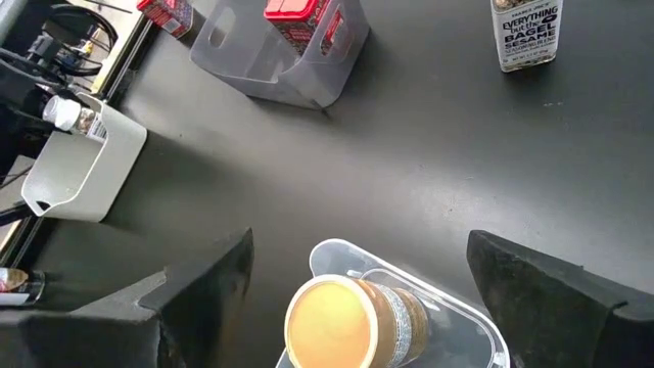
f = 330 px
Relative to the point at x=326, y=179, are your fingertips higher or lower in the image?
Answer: In the image, the fingertips appear lower than the point at x=326, y=179.
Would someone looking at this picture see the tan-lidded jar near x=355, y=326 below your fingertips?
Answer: Yes.
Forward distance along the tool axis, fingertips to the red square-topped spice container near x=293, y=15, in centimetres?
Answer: The remaining forward travel before the fingers are even with the red square-topped spice container near x=293, y=15 is 28.3 cm.
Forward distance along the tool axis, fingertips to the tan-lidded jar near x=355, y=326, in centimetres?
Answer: The remaining forward travel before the fingers are even with the tan-lidded jar near x=355, y=326 is 3.5 cm.
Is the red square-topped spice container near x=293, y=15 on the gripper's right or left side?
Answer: In the photo, the red square-topped spice container near x=293, y=15 is found to the left of the gripper.
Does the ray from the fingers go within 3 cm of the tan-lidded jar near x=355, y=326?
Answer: No
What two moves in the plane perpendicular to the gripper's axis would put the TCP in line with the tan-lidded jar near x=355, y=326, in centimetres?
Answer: To line the gripper up with the tan-lidded jar near x=355, y=326 in its own frame, it should move 0.2 cm to the right and 6.7 cm down.
